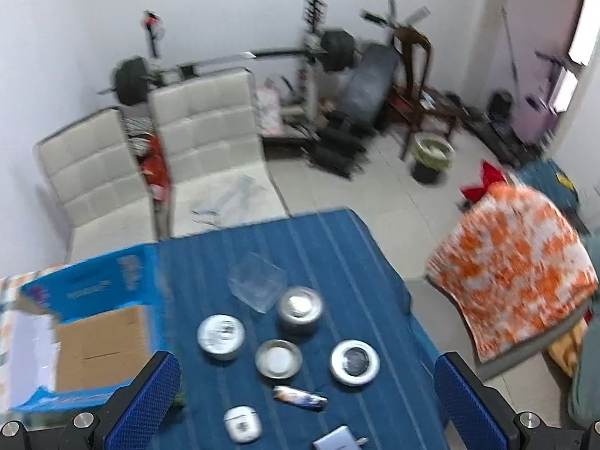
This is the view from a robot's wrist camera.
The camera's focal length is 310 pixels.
If you measured straight from the white round tin at (220, 335) to the shallow metal dish at (278, 359) with a ruler, what would you get, in cm? Just the number. 9.8
If you measured straight from the white earbud case at (242, 423) to the silver can at (300, 309) with a ruler, what would you get, in cm? Just the number. 19.9
If you measured straight from the open blue cardboard box at (101, 351) to the small lighter-like tube at (300, 397) with a ruler, what would you get, in cm? Just the number. 37.3
If you measured straight from the grey charger block at (339, 446) to the white-rimmed black disc at (355, 362) with a ruler, what would you get, in cm? Just the number. 13.4
Which one is closer to the lens, the white round tin or the grey charger block, in this image? grey charger block
Please tell me the depth of the open blue cardboard box as seen from the camera. I need it in cm. Just the number. 45.2
